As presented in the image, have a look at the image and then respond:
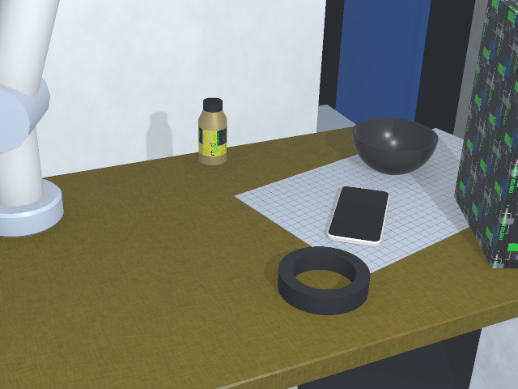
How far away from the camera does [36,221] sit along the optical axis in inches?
38.42

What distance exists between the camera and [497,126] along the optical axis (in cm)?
93.7

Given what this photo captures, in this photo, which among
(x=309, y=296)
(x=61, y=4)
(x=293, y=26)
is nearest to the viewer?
(x=309, y=296)

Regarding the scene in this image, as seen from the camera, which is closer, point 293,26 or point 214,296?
point 214,296

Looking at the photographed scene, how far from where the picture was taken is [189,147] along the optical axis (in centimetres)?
151.6

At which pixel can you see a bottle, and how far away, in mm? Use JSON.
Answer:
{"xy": [212, 133], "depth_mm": 1160}

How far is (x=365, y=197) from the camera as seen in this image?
1088mm

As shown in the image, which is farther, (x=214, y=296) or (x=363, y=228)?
(x=363, y=228)

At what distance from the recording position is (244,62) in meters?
1.485

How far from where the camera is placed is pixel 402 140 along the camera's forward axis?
1230 millimetres

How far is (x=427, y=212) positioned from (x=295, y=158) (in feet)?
0.810

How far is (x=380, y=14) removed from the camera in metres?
2.961

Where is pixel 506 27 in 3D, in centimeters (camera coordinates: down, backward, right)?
(-20.2, -91.2, 29.8)

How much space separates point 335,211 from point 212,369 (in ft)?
1.167

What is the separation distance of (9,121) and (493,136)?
23.48 inches

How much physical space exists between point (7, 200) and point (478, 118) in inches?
24.72

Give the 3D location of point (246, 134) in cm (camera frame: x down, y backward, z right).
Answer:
(-12.3, -156.2, -2.6)

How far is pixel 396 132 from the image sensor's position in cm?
123.3
